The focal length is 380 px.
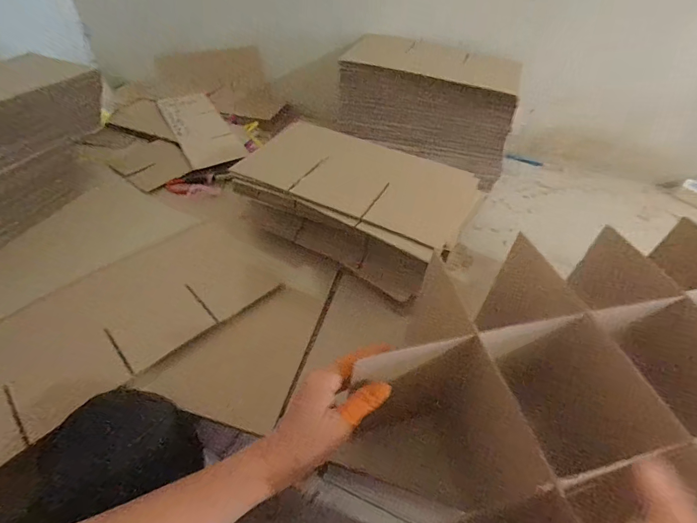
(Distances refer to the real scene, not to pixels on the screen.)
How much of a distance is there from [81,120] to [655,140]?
1.146 metres

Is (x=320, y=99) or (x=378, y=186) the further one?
(x=320, y=99)

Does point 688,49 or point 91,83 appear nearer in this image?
point 91,83

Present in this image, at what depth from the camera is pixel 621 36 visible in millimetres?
773

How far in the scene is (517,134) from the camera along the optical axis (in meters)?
0.876

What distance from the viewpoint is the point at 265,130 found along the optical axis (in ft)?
2.885

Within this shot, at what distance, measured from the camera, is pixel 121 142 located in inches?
30.00

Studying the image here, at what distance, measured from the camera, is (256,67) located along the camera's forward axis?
0.962 metres

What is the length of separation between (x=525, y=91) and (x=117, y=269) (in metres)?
0.914

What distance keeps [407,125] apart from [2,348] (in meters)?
0.743

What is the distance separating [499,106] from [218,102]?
25.67 inches

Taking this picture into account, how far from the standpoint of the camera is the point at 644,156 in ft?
2.773

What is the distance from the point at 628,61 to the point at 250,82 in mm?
862

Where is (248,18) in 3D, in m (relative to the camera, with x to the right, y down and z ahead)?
(-0.255, -0.616, 0.952)

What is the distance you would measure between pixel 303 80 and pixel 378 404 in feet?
3.197

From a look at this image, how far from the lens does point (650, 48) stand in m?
0.772

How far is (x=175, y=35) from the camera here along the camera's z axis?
3.035 feet

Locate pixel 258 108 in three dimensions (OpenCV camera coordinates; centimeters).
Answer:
(-23.2, -39.5, 97.1)

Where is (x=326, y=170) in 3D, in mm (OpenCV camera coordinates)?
(-34, -138, 568)

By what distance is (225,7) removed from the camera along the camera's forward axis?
917mm

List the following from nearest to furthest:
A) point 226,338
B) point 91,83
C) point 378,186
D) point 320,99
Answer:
point 226,338, point 378,186, point 91,83, point 320,99

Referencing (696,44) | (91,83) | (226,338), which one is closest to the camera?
(226,338)

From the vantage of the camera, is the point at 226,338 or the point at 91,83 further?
the point at 91,83
